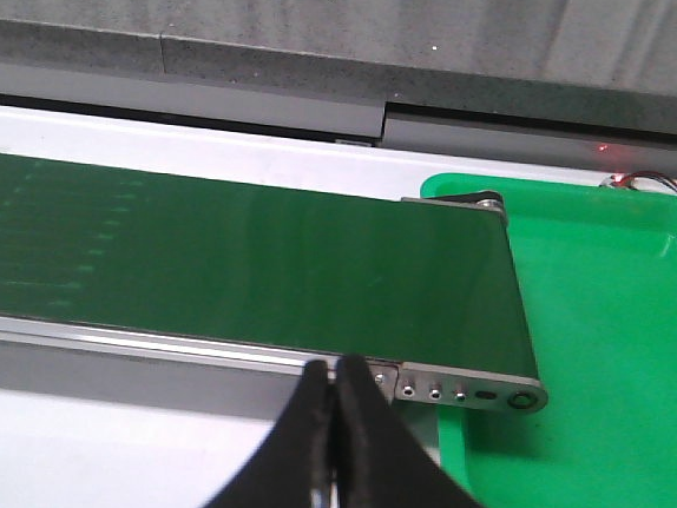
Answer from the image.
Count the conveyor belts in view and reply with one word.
One
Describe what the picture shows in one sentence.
An empty dark green conveyor belt with a metal frame sits on a white surface, with its end over a bright green tray and a black gripper in the foreground.
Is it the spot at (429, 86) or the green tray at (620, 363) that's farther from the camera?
spot at (429, 86)
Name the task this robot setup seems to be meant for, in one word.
Sorting
